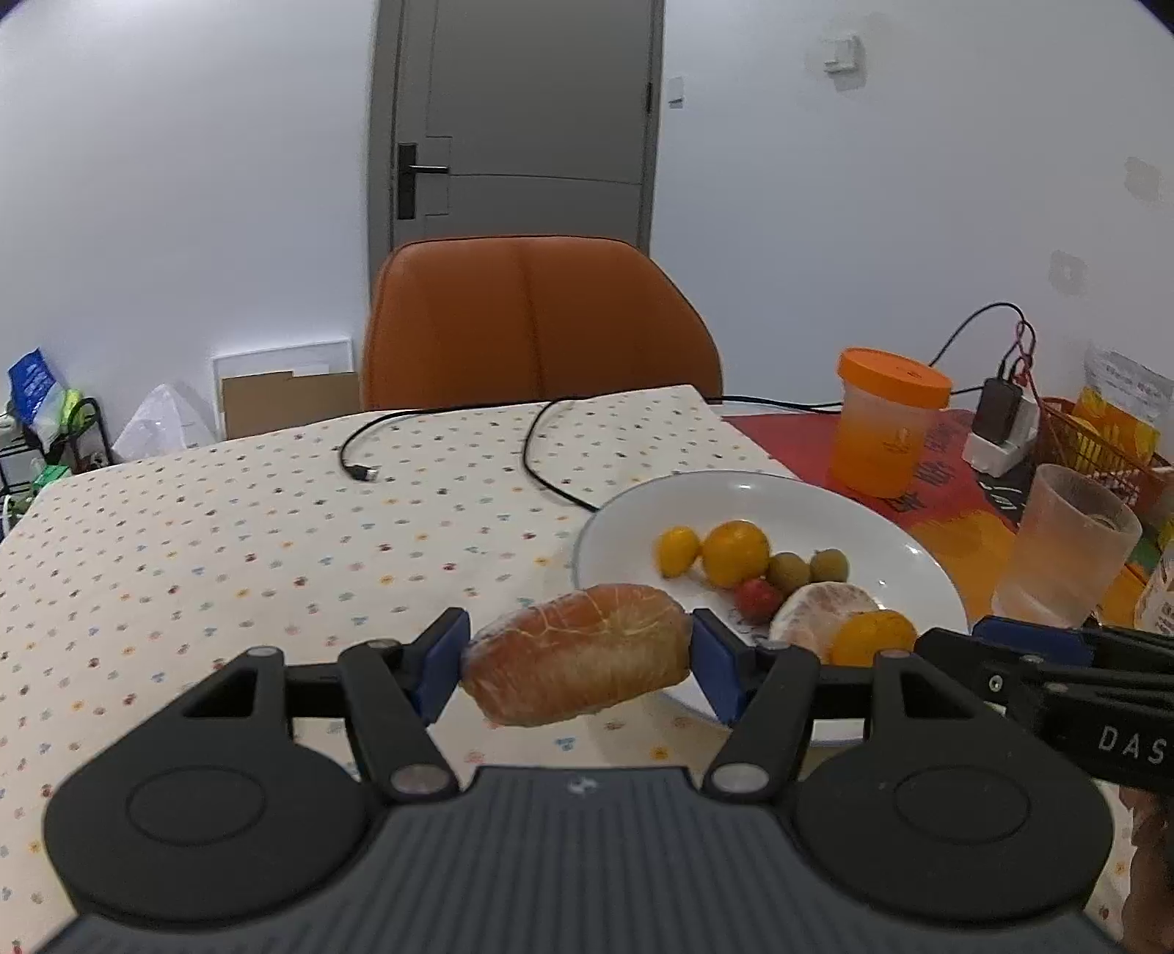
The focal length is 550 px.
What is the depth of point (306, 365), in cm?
145.6
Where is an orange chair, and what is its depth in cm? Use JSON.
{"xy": [536, 323], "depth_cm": 65.8}
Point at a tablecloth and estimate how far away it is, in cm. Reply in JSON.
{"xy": [221, 529], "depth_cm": 31.4}
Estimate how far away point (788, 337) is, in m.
1.132
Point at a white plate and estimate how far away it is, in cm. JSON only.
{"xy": [866, 514], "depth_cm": 30.6}
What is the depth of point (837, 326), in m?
0.981
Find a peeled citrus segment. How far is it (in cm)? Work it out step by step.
Position in the image: (577, 663)
Edges: (466, 692), (689, 616)
Span in pixels = √((689 − 466)² + (692 − 616)²) = 236 px
Real span ≈ 6.1 cm
Depth = focal length × real span ÷ span in pixels = 550 × 6.1 ÷ 236 = 14.2 cm
